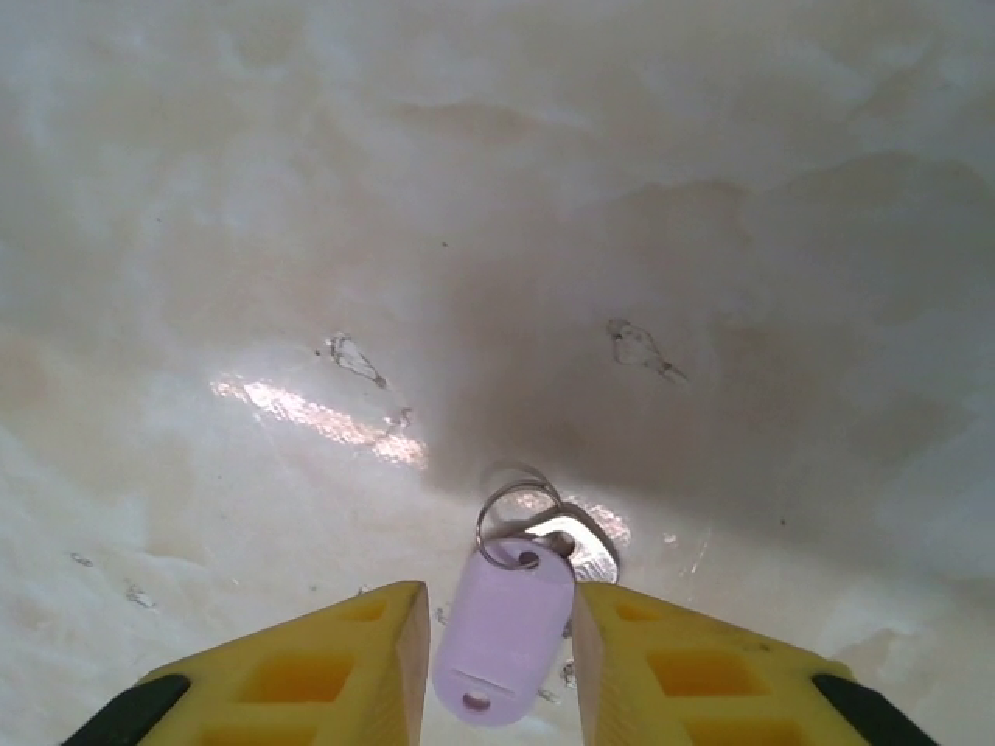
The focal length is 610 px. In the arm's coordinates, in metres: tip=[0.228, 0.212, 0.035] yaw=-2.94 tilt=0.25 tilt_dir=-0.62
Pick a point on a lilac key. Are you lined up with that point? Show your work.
Lilac key: pixel (501, 630)
Spot straight below the gripper: (523, 525)
Gap right in the image ~ -0.004 m
Gap up in the image ~ -0.026 m
Image right, in the arm's axes = (cos(yaw), sin(yaw)) = (cos(-2.94), sin(-2.94)) = (-0.980, -0.200)
Image up, in the arm's axes = (-sin(yaw), cos(yaw)) = (0.200, -0.980)
Move = gap right * image right + gap up * image up = -0.004 * (-0.980, -0.200) + (-0.026) * (0.200, -0.980) = (-0.001, 0.026) m
Target = tip + move = (0.228, 0.212) + (-0.001, 0.026) = (0.227, 0.238) m
Length of the move = sqrt((-0.001)**2 + 0.026**2) = 0.026 m
Lined up (within 0.02 m)? 0.026 >= 0.02, so no
